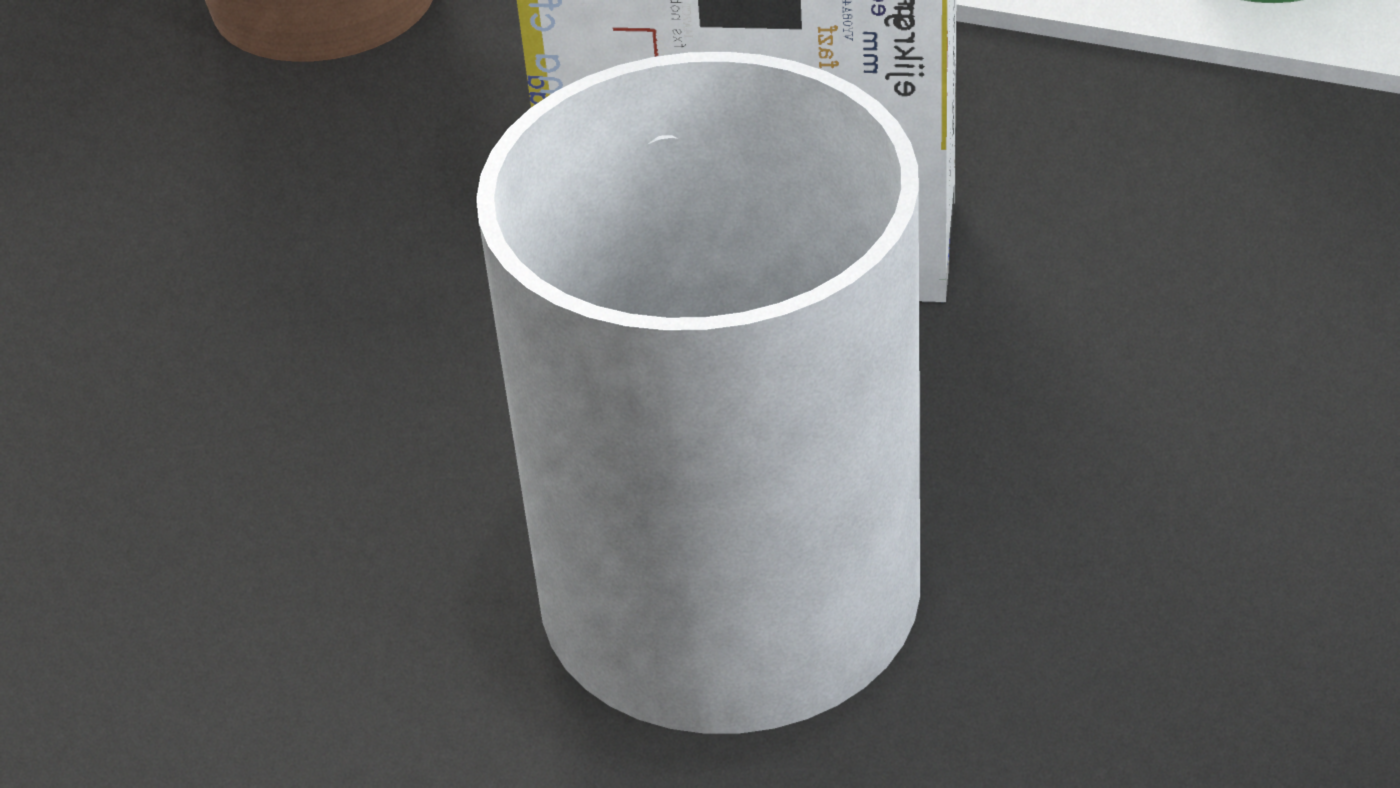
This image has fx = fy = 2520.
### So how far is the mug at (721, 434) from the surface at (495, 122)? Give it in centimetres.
22.4 centimetres

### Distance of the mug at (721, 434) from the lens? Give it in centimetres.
43.4 centimetres

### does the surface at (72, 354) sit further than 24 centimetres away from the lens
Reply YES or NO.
YES

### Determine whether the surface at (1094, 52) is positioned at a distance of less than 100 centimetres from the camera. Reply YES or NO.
YES

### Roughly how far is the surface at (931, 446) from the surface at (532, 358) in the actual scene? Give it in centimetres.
13.1 centimetres

